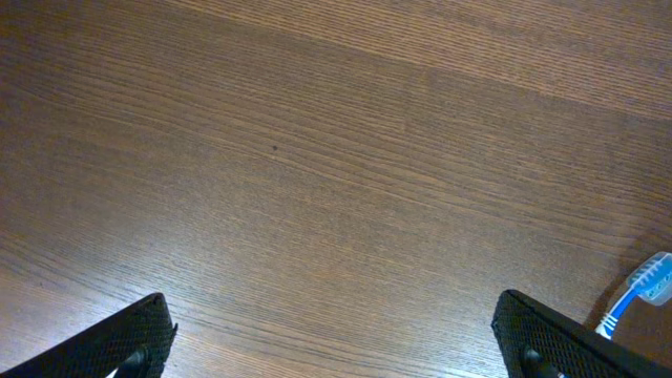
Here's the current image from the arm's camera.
Can you tell me the distance from the gripper's fingers to the toothbrush at (649, 279) (centimetres)? Digits only. 28.1
